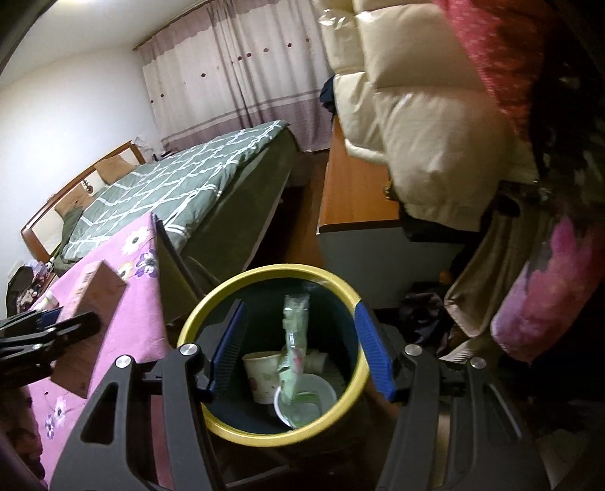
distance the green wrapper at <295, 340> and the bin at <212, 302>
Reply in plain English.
I'd say 129 millimetres.

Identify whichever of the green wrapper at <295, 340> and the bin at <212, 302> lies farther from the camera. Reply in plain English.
The bin sits farther back.

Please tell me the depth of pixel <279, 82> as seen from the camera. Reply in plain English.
2238 millimetres from the camera.

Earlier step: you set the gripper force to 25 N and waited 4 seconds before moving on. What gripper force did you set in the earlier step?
25 N

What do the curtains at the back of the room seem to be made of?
They seem to be made of fabric.

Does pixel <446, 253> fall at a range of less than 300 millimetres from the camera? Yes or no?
No.

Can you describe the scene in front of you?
You are in a bedroom, with your gripper fingers on either side of a dark bin with a yellow rim that holds some discarded items. A bed with a green patterned cover stands on the left, near closed curtains, and a pink flowered cloth is in the foreground. On the right, a puffy cream jacket and other clothes hang beside a piece of furniture with a brown wooden top.

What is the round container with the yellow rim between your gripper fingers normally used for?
It is normally used for collecting rubbish.

